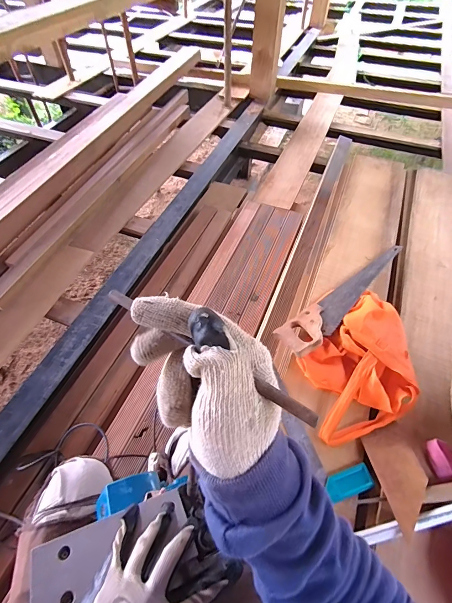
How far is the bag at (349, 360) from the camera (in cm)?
68.2
